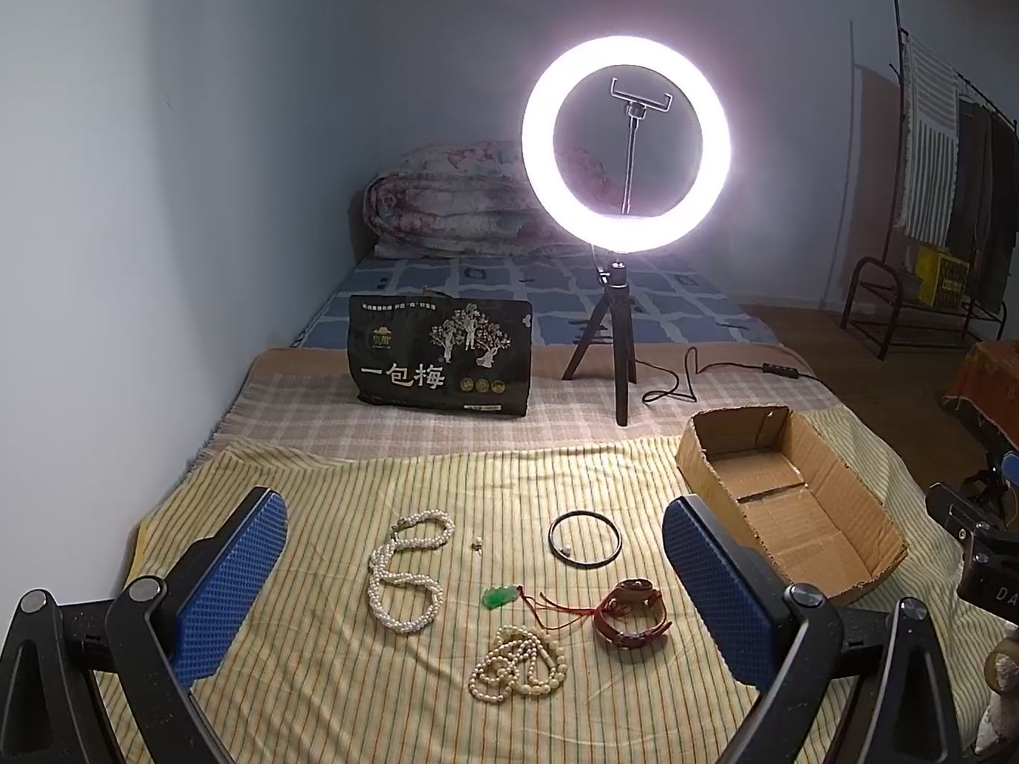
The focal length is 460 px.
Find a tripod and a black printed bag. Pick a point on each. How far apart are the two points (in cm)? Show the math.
Tripod: pixel (614, 280), depth ≈ 55.1 cm
Black printed bag: pixel (425, 350), depth ≈ 57.7 cm
Gap across the image ≈ 25.5 cm
Depth gap = 57.7 − 55.1 = 2.6 cm
Distance = √(gap across the image² + depth gap²) = √(25.5² + 2.6²) = 25.6 cm
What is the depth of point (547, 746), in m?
0.231
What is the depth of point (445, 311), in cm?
56.4
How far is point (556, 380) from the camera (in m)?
0.667
